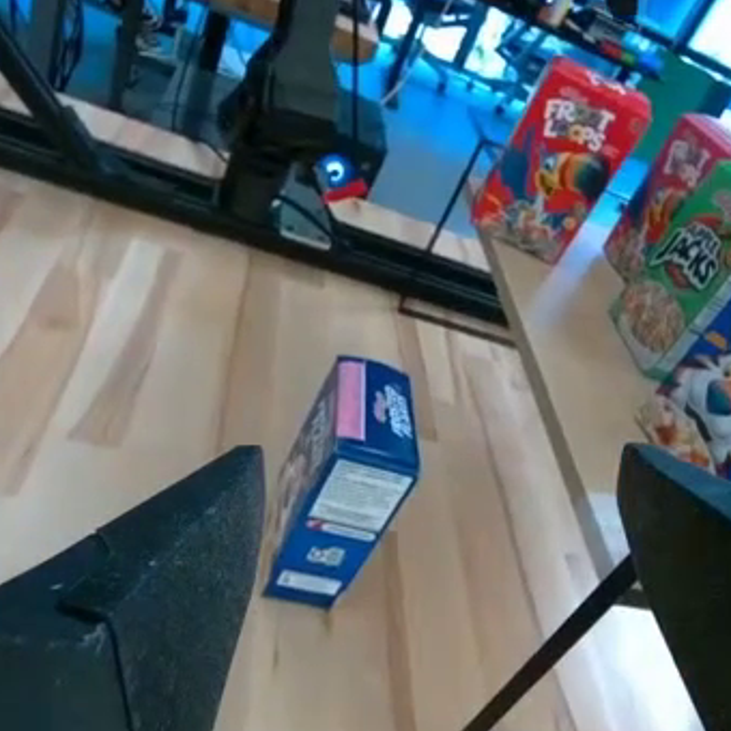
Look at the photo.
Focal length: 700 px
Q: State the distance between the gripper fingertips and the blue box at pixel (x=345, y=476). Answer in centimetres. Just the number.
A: 21.8
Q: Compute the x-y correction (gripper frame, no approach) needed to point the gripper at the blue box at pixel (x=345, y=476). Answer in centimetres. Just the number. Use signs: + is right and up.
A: (-3.2, -10.7)
